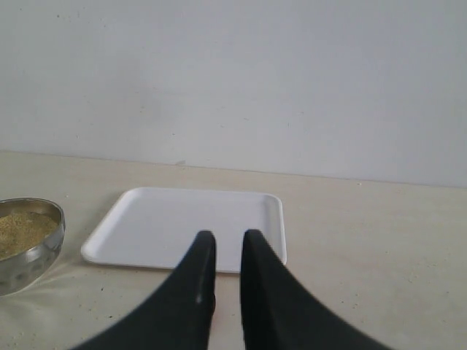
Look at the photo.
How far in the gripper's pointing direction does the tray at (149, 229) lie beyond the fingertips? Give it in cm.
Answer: 35cm.
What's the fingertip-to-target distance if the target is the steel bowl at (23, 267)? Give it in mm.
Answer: 340mm.
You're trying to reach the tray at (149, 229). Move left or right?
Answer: Left.
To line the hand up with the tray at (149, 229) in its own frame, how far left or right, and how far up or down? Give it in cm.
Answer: 11cm to the left and 20cm down.
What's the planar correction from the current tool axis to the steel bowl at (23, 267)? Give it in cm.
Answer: 21cm to the left and 16cm down.
